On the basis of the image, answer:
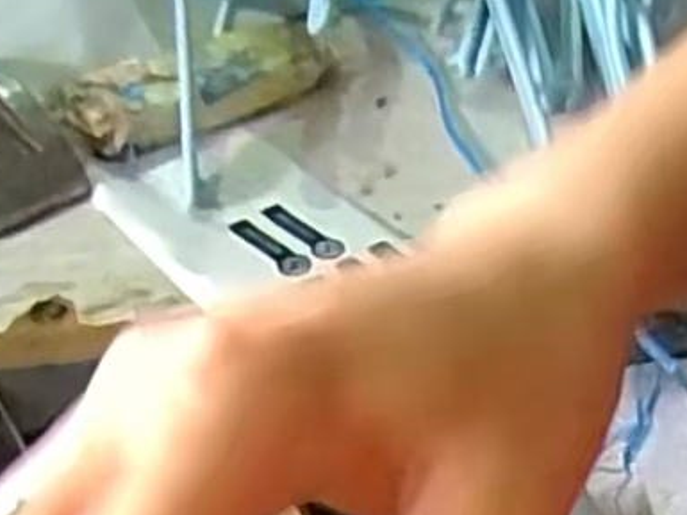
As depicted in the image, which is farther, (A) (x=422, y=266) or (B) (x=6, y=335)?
(B) (x=6, y=335)

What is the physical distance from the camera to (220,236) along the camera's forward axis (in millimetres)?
571

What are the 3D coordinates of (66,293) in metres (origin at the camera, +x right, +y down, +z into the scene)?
(-0.121, 0.016, 0.547)

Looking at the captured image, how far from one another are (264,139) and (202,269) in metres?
0.096

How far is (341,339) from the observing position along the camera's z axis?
18.9cm

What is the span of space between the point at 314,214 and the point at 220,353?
40.4 centimetres

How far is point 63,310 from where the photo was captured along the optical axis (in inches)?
21.14

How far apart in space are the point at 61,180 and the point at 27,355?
108mm

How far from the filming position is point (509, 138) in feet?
2.146

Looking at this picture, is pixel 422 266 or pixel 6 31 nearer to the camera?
pixel 422 266

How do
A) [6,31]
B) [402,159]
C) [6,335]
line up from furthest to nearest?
[6,31] > [402,159] > [6,335]

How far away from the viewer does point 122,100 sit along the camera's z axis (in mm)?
614

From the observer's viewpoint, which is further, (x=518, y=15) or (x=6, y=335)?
(x=518, y=15)

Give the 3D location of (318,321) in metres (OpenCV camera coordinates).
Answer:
(-0.004, 0.010, 0.189)

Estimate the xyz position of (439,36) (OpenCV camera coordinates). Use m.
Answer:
(0.055, -0.125, 0.692)

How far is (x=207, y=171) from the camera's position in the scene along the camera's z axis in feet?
1.988

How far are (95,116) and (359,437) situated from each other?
0.451 meters

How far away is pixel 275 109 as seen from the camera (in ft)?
2.119

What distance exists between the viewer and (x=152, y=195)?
0.604m

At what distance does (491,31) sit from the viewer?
25.82 inches

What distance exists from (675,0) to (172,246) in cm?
38.1

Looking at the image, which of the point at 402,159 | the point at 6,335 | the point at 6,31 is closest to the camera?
the point at 6,335

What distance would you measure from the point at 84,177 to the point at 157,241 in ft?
0.196
